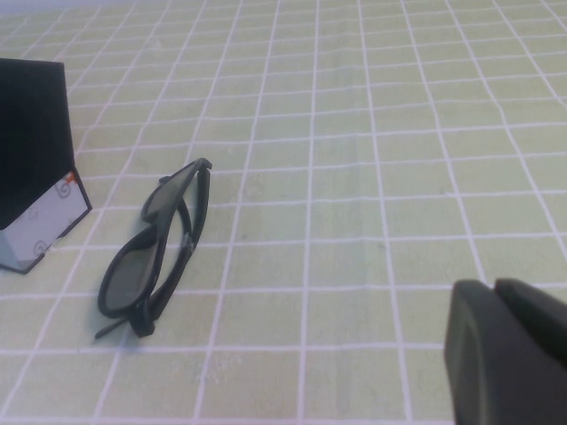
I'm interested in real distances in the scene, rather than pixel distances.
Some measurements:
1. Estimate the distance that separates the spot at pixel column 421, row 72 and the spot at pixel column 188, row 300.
about 297 mm
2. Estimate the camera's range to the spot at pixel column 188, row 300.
about 309 mm
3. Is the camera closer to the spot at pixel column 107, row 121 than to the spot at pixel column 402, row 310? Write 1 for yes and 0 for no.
0
